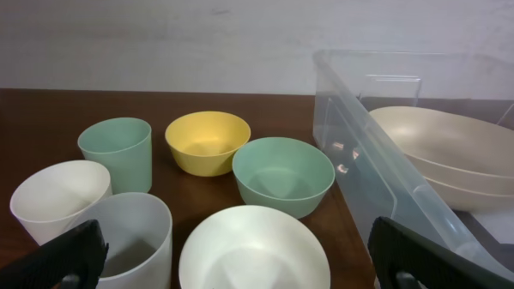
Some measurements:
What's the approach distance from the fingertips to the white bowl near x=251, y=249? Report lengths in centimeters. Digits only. 12.6
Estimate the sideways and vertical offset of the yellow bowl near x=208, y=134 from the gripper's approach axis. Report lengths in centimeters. left by 5.2 / down by 12.3
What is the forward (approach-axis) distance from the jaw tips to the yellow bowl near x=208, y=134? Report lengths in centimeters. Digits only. 33.1
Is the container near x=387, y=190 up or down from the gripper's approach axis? down
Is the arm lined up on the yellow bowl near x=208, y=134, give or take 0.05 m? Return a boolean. false
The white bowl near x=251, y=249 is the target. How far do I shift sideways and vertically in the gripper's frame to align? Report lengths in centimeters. right by 1.2 / down by 15.0
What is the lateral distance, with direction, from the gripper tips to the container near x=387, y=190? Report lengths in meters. right by 0.124
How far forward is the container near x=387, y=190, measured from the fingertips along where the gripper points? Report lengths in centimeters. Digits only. 11.8
